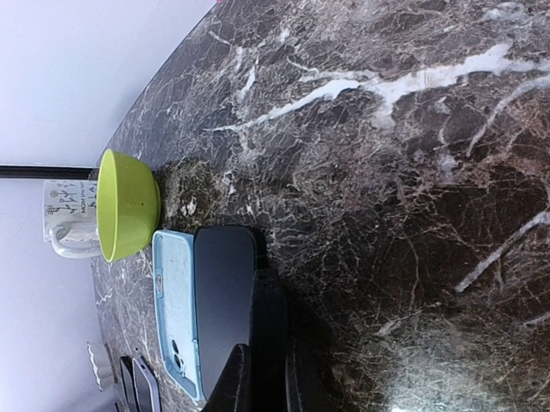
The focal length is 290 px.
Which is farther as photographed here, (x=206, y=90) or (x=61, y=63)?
(x=61, y=63)

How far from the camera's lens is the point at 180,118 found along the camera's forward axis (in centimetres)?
24.8

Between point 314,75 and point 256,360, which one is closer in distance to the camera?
point 256,360

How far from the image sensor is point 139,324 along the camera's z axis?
360mm

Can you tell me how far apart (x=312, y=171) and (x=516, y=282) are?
0.328 ft

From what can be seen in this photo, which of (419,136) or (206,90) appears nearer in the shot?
(419,136)

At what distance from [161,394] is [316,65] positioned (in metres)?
0.400

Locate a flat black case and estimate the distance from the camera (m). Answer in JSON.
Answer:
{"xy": [225, 296], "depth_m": 0.174}

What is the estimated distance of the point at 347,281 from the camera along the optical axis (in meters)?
0.123

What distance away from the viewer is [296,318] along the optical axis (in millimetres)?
144

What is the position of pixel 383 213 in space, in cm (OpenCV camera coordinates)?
(4.6, 0.3, 11.1)

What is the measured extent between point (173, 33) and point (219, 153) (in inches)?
7.94

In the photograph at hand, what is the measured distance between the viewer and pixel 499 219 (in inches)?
3.01

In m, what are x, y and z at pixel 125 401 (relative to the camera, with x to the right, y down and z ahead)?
(-0.342, 0.469, 0.546)

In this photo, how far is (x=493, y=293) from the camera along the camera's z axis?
0.251 ft

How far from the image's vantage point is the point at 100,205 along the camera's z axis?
1.002ft

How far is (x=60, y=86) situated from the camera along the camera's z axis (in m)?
0.340

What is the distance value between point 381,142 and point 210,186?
0.130 meters
